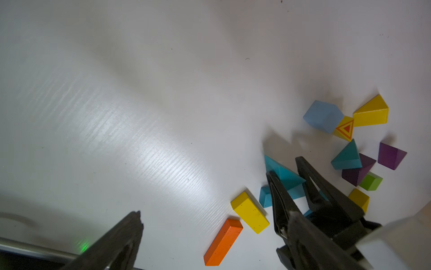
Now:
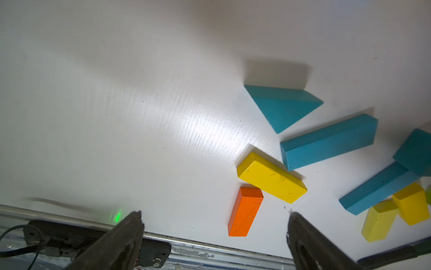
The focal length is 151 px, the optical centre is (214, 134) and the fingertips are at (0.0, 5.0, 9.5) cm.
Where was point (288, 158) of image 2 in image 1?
[265, 199]
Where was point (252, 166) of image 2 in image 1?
[245, 202]
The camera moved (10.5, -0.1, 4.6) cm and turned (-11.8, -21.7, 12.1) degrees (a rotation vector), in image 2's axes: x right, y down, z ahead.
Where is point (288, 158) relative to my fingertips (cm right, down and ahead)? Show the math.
Same point in image 1: (265, 199)
Lens distortion: small
Without the rotation = (265, 199) rotated by (11.8, 21.7, -12.1) degrees = (348, 155)
Parallax in x = 348 - 288 = 60 px
Pixels from centre = 348 - 214 = 134 px
Depth = (focal length * move right - pixels from centre * move ahead) / parallax = (151 * 10.5 - 134 * 4.6) / 60 = (1585.5 - 616.4) / 60 = 969.1 / 60 = 16.2 cm
Right of the camera ≈ 7.9 cm
Down from the camera ≈ 2.4 cm
Offset = (right, down, depth) - fingertips = (7.9, 2.4, 16.2) - (0.0, 5.0, 9.5) = (7.9, -2.6, 6.7) cm
Would the fingertips close on that exact spot? no
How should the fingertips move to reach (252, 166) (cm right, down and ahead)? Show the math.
Same point in image 1: (245, 202)
Lens distortion: small
Without the rotation = (245, 202) rotated by (11.8, 21.7, -12.1) degrees = (321, 161)
Parallax in x = 321 - 252 = 69 px
Pixels from centre = 321 - 214 = 107 px
Depth = (focal length * move right - pixels from centre * move ahead) / parallax = (151 * 10.5 - 107 * 4.6) / 69 = (1585.5 - 492.2) / 69 = 1093.3 / 69 = 15.8 cm
Right of the camera ≈ 4.0 cm
Down from the camera ≈ 3.1 cm
Offset = (right, down, depth) - fingertips = (4.0, 3.1, 15.8) - (0.0, 5.0, 9.5) = (4.0, -1.9, 6.3) cm
Would the fingertips close on that exact spot? no
